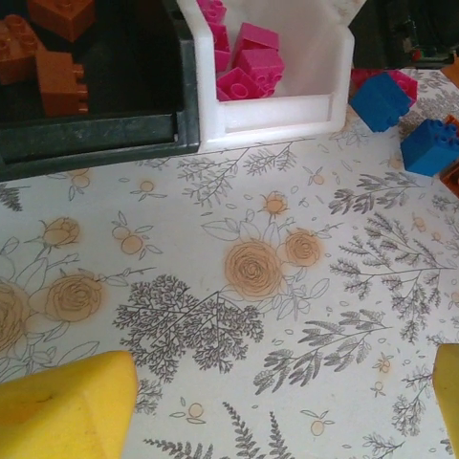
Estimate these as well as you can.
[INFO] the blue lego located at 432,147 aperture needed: 5.6cm
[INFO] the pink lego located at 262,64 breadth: 3.4cm
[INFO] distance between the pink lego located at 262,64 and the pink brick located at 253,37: 2.8cm
